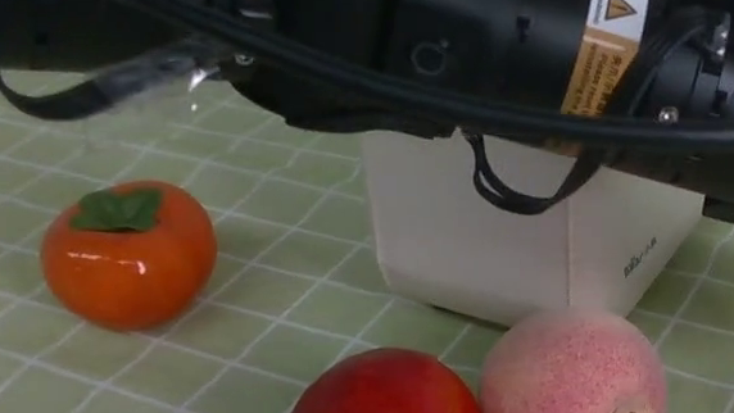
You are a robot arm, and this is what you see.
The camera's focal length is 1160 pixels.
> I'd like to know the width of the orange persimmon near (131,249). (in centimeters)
Something like 8.6 cm.
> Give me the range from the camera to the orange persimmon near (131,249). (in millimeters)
I'd say 585 mm.
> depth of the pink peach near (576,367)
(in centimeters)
46.1 cm from the camera.
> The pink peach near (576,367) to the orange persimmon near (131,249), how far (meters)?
It's about 0.258 m.
